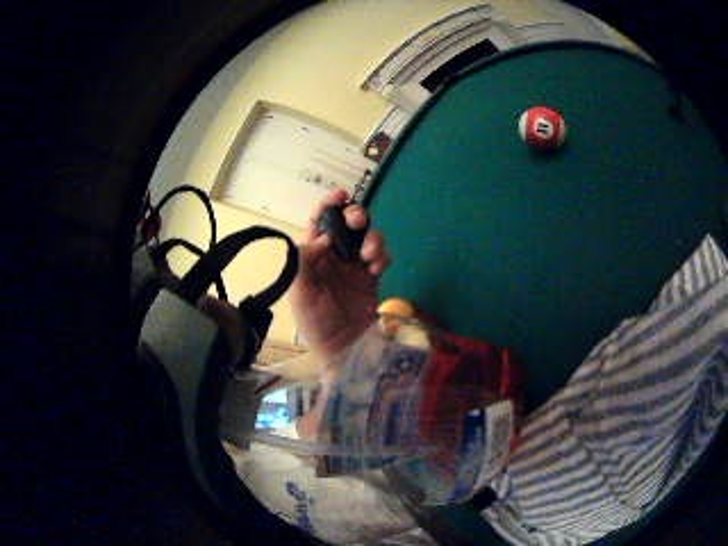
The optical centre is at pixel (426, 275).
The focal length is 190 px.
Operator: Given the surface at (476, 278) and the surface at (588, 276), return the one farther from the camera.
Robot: The surface at (476, 278)
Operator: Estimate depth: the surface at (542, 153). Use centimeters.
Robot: ~17.2 cm
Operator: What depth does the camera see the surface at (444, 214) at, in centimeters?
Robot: ~29.9 cm
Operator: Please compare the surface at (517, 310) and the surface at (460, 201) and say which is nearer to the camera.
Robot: The surface at (517, 310)
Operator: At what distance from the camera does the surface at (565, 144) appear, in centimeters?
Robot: ~14.6 cm
